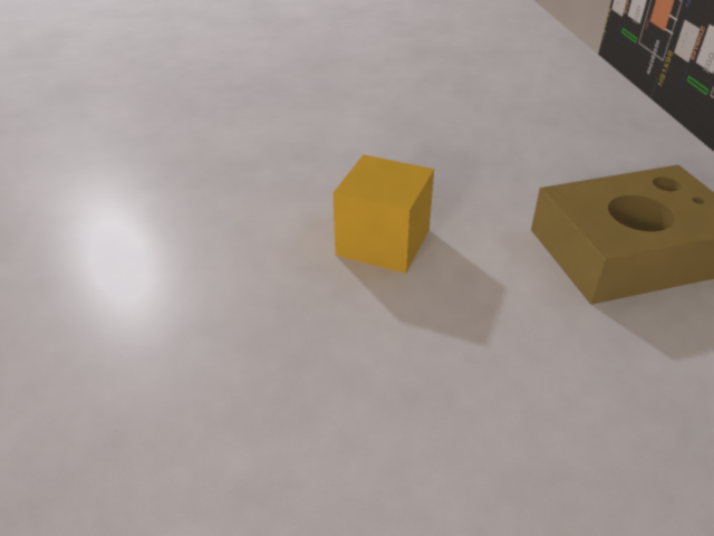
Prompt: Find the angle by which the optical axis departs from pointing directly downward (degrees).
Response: approx. 49°

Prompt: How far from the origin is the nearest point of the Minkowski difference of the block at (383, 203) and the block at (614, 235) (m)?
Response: approx. 0.057 m

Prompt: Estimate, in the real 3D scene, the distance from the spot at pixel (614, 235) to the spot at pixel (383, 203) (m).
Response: approx. 0.113 m

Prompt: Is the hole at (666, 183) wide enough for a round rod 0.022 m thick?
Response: no

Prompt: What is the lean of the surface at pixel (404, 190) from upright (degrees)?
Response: approx. 90°

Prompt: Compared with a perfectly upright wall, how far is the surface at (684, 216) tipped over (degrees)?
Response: approx. 90°

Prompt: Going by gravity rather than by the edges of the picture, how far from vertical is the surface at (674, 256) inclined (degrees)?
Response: approx. 0°

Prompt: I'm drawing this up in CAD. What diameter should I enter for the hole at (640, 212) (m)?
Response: approx. 0.032 m

